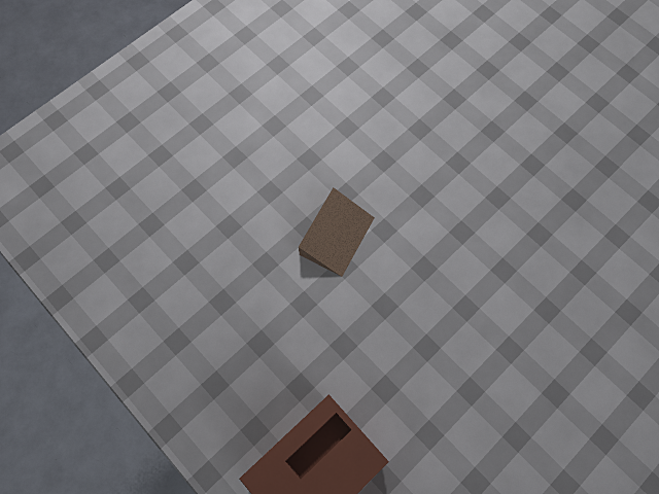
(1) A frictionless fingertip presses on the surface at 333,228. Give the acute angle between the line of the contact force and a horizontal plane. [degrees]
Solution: 64
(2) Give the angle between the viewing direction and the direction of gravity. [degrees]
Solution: 20
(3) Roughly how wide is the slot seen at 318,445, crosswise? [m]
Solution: 0.020
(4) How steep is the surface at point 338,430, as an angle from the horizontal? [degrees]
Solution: 0
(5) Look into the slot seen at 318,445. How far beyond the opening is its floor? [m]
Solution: 0.016
